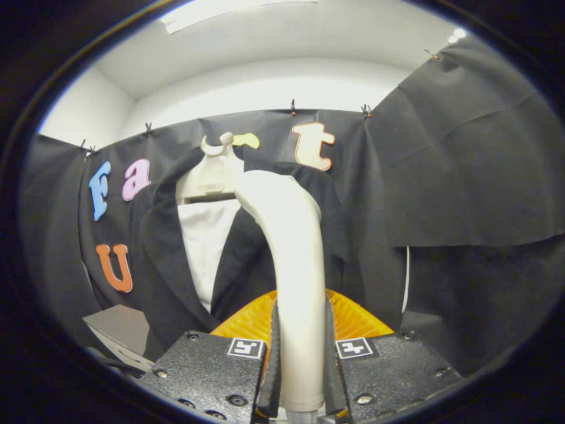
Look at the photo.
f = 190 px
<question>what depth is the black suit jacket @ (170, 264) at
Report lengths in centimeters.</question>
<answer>23.3 centimeters</answer>
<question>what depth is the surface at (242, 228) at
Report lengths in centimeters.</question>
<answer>25.4 centimeters</answer>
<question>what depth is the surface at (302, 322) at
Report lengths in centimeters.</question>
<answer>9.0 centimeters</answer>
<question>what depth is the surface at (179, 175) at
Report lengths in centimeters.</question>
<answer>31.0 centimeters</answer>
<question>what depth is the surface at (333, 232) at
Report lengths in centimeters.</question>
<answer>27.1 centimeters</answer>
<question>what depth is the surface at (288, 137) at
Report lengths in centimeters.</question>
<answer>81.0 centimeters</answer>
